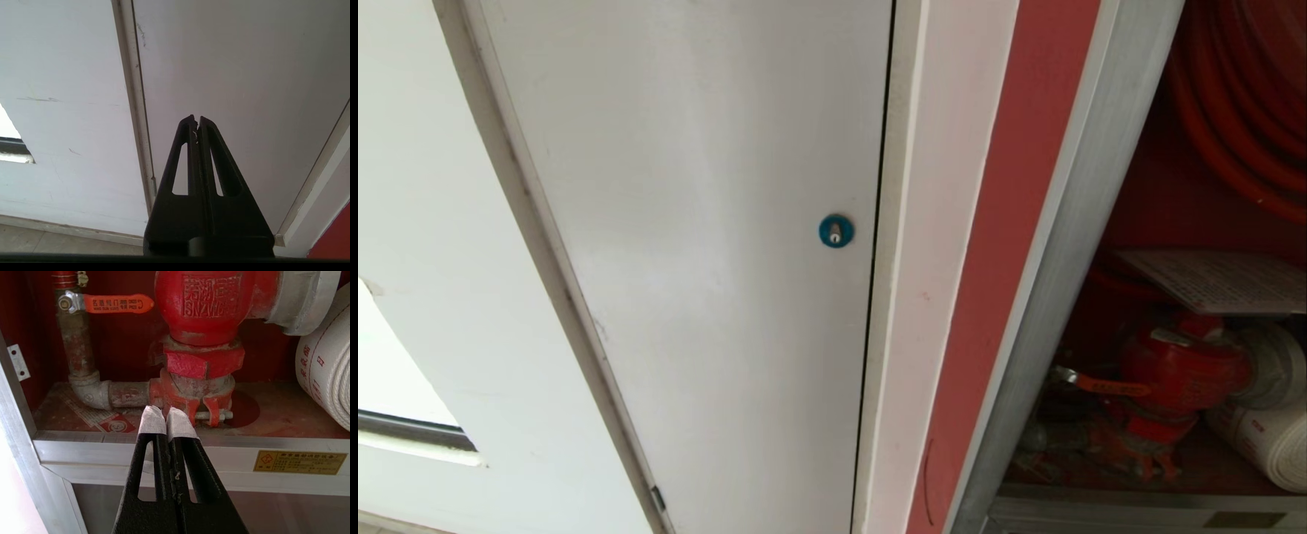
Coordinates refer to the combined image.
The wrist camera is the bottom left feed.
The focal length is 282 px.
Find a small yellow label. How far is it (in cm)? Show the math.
Position in the image: (299, 462)
Endpoints: (255, 460), (342, 463)
Size in the image = √((342 - 255)² + (463 - 460)²) = 87 px
Real size ≈ 9.3 cm
Depth = focal length × real size / size in the image = 282 × 9.3 / 87 = 30.1 cm
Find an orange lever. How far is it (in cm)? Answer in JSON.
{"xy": [116, 303], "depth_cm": 27.5}
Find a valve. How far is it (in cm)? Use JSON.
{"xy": [204, 310], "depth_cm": 26.0}
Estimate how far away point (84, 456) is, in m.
0.346
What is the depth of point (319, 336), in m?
0.307
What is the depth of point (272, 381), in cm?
43.3
